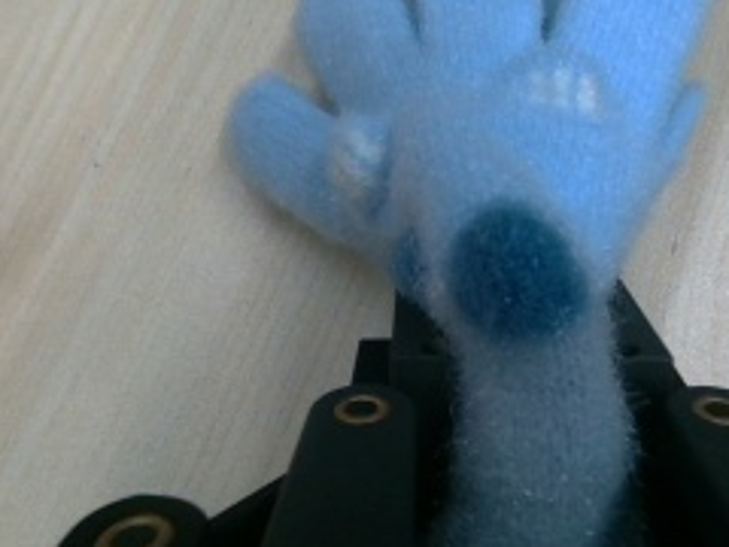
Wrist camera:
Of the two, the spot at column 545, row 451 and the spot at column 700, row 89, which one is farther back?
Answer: the spot at column 700, row 89
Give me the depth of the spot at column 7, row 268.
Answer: approx. 12.6 centimeters
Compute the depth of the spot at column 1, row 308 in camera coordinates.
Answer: approx. 12.4 centimeters
